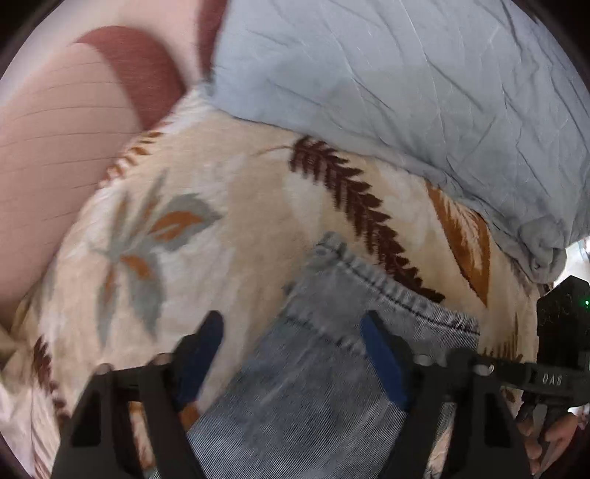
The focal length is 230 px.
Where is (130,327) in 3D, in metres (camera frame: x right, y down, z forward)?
(-0.127, 0.059, 0.140)

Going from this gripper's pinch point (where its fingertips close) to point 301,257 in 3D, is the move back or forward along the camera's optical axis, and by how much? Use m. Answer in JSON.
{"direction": "forward", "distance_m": 0.041}

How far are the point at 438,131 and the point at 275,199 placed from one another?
18.7cm

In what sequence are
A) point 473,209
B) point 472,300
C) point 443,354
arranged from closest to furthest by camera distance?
point 443,354, point 472,300, point 473,209

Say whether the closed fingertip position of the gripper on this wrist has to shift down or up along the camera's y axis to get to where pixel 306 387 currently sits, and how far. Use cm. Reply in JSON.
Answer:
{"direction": "down", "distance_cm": 5.7}

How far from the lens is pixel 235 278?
0.528 ft

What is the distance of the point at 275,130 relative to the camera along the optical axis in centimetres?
22.7

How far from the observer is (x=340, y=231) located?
0.599 feet

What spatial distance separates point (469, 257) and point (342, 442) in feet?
0.680

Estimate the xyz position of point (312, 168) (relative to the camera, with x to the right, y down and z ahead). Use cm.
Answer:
(2.1, -8.1, 20.7)

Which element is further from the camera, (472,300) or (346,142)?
(346,142)

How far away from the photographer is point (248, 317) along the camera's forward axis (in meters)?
0.151

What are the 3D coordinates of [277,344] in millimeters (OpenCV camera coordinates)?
(-9, 62, 145)

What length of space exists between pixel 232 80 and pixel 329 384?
30.9 centimetres

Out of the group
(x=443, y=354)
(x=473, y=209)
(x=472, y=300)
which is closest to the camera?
(x=443, y=354)

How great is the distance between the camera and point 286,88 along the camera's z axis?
0.194 m

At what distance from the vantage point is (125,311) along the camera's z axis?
0.144 m

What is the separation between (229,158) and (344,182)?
0.116 meters

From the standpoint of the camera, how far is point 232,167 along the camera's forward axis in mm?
202

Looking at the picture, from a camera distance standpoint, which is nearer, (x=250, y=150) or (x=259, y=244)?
(x=259, y=244)

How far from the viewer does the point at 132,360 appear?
12.9 centimetres

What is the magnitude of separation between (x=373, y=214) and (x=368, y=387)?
0.469 ft

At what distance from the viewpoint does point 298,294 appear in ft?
0.515

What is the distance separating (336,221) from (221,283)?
0.340 feet

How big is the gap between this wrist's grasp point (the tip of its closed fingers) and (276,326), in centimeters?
2.6

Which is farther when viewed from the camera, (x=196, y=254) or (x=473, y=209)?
(x=473, y=209)

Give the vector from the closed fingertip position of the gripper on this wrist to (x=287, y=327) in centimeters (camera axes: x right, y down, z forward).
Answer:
(-0.2, 1.6, 1.9)
